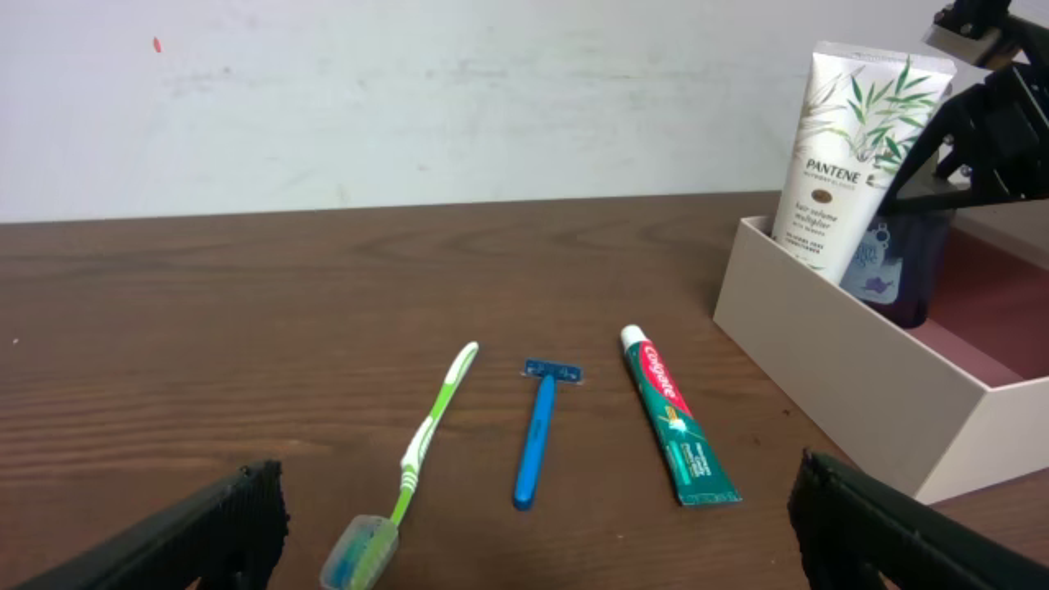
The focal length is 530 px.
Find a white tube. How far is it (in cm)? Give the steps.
Position in the image: (876, 89)
Edge pixels: (800, 121), (895, 173)
Size in the image = √((895 - 800)² + (173 - 121)²) = 108 px
Actual size ≈ 6.2 cm
Distance = focal length × actual size / size in the image = 530 × 6.2 / 108 = 30.4 cm
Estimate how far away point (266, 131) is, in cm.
53.3
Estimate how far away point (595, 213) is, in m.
0.609
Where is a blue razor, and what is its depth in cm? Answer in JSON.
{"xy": [551, 371], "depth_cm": 36.5}
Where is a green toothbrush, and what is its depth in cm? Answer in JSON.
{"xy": [366, 546], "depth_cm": 24.7}
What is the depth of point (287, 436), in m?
0.318
